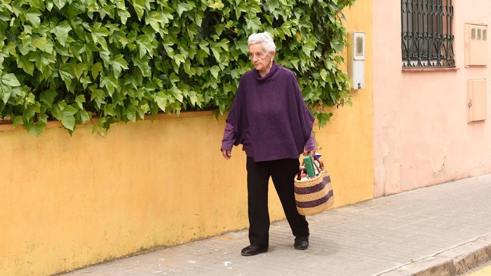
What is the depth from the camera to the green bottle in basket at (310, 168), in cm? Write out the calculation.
Edges: (306, 155), (312, 177)
True span parallel to the image plane ≈ 18.0 cm
Span in the image = sqrt((312 - 306)^2 + (177 - 155)^2) = 23 px
Focal length ≈ 810 px
Depth = focal length * true span / span in the image = 810 * 18.0 / 23 = 633.9 cm
